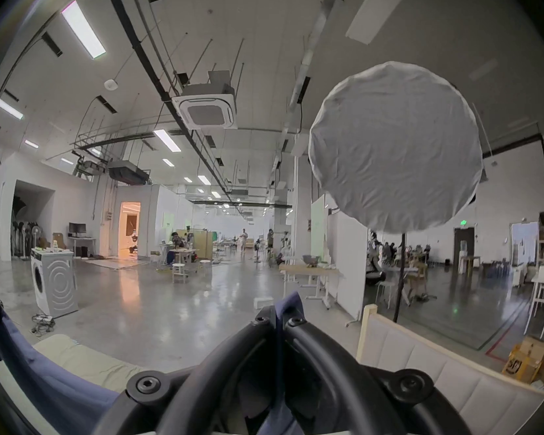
Input: Point (336, 316) closer than the round white lamp shade @ (396, 148)? Write 1 for yes and 0 for no.
Output: 0
Input: Looking at this photo, what's the depth of point (352, 337)?
Output: about 1.82 meters
Input: How much more distant from the viewpoint is point (276, 154) than point (337, 254)?
Output: about 3.66 meters
